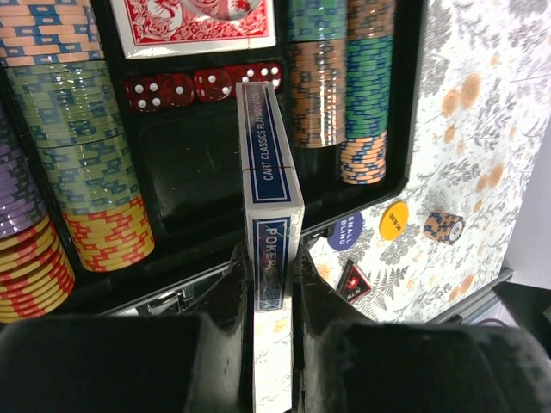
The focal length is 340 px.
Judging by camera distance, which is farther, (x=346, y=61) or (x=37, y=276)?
(x=346, y=61)

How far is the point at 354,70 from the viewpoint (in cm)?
23.9

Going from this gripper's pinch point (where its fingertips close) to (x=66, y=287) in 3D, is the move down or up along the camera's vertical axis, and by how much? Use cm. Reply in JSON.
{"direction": "down", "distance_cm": 2.2}

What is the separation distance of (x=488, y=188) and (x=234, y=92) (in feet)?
1.531

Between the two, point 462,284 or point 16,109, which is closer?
point 16,109

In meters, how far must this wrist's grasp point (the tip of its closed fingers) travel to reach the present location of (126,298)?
0.097

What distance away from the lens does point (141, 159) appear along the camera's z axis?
18.9cm

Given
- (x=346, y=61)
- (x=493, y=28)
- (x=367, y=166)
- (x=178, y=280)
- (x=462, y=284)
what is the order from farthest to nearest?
(x=462, y=284) > (x=493, y=28) > (x=367, y=166) > (x=346, y=61) > (x=178, y=280)

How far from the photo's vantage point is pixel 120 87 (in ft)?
0.561

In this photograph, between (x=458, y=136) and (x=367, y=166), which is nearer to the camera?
(x=367, y=166)

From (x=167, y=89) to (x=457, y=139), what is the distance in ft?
1.198

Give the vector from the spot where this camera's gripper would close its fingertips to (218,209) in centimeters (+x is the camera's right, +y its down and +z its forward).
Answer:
(-4.2, -1.8, 9.0)

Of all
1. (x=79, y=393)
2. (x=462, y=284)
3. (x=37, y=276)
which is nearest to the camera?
(x=79, y=393)

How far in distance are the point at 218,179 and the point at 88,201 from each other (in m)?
0.092

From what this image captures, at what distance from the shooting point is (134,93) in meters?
0.175

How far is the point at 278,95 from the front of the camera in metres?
0.225

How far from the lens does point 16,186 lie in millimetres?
147

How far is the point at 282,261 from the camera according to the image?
0.113m

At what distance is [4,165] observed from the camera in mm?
142

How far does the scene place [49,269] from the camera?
0.542 feet

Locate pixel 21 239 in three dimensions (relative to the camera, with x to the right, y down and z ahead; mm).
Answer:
(-117, 15, 151)

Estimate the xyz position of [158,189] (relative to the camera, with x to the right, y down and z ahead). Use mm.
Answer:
(-75, -11, 208)

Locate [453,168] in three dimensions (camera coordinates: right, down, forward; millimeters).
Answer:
(223, -51, 433)

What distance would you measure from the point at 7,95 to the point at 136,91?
0.054 meters

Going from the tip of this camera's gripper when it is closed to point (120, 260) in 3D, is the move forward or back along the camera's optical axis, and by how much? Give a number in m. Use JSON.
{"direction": "forward", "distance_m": 0.029}

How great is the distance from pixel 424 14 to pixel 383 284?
1.012 feet

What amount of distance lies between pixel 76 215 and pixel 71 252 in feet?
0.099
